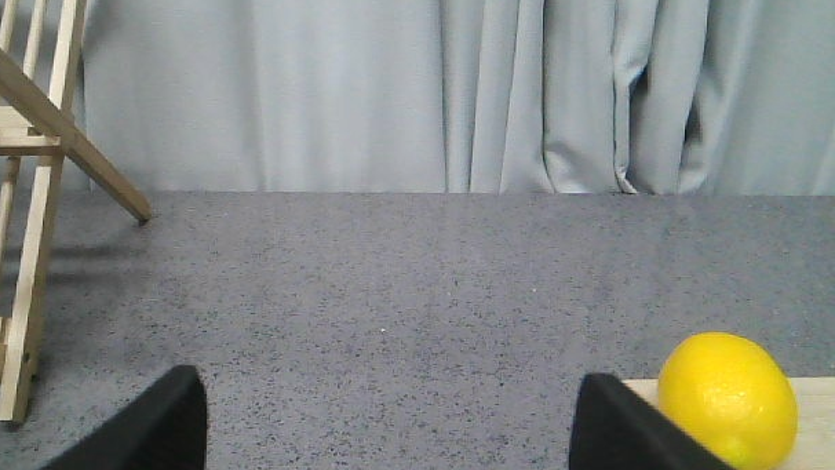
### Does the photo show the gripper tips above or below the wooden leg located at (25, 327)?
In the photo, the gripper tips are below the wooden leg located at (25, 327).

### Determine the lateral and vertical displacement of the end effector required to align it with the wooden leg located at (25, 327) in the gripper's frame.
To center the wooden leg located at (25, 327) on the tool axis, the gripper moves 223 millimeters to the left and 136 millimeters down.

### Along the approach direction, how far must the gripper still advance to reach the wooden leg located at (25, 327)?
Ignoring sideways offset, the wooden leg located at (25, 327) is ahead of the fingertips along the gripper's axis by 278 millimeters.

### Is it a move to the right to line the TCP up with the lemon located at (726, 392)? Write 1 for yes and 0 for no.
1

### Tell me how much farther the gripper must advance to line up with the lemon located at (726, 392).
Along the tool axis, the lemon located at (726, 392) sits beyond the tool tip by 195 millimeters.

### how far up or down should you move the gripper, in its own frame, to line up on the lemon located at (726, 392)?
For the arm to point straight at the lemon located at (726, 392), its up/down shift in the gripper's own frame is 129 millimeters down.

